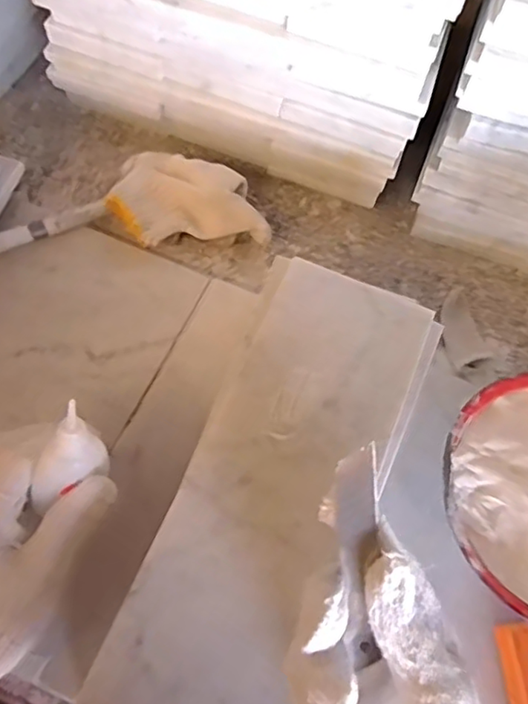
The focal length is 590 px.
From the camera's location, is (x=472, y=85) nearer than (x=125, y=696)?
No

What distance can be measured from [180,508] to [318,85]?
31.6cm

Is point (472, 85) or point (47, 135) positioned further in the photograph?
point (47, 135)

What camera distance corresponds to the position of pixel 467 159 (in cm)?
46.0

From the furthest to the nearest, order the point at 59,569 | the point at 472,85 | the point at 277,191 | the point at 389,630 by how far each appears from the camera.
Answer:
the point at 277,191 → the point at 472,85 → the point at 59,569 → the point at 389,630

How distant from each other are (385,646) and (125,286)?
1.126 feet

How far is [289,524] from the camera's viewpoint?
331 millimetres

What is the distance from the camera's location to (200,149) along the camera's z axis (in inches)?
22.44

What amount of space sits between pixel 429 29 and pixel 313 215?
0.196m

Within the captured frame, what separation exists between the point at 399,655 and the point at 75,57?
19.66 inches

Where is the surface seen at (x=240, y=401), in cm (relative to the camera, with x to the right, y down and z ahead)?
(-1.4, 2.9, 36.1)

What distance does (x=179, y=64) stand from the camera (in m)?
0.473

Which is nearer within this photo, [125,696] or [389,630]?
[389,630]

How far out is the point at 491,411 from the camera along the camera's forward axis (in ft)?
1.357

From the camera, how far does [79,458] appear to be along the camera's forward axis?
1.122 ft

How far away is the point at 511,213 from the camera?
1.570 feet

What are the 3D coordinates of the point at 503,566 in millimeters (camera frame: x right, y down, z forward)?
(153, 136, 373)

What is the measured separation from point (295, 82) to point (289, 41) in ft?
0.104

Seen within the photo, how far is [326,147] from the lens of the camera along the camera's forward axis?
0.492 meters

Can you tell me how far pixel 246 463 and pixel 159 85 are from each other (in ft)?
1.090

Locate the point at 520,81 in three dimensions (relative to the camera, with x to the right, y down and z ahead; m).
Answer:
(0.171, -0.180, 0.379)

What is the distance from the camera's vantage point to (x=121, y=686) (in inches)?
11.80

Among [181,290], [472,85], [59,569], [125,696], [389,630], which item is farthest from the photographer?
[181,290]
